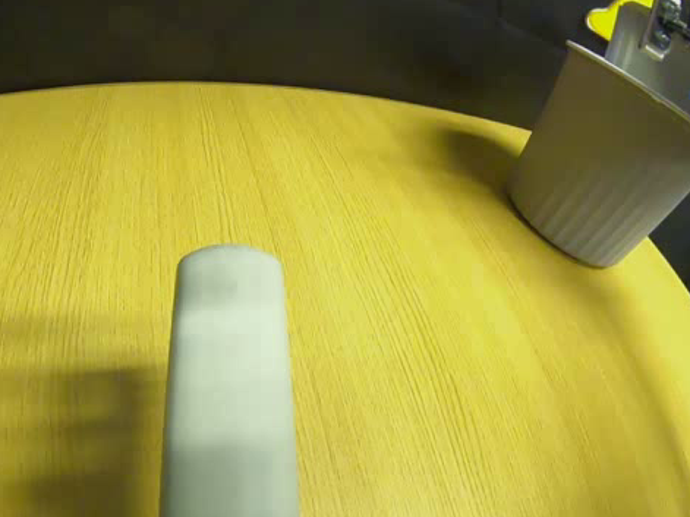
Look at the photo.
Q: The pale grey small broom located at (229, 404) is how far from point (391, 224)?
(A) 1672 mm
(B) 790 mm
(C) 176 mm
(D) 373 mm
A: D
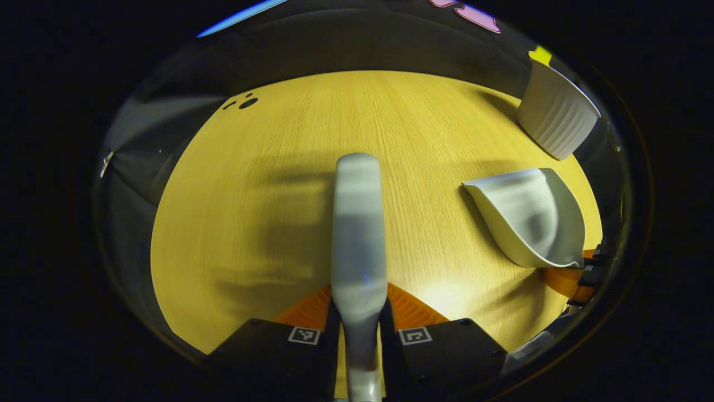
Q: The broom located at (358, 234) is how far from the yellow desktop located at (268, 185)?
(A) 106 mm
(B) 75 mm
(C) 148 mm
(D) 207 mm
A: C
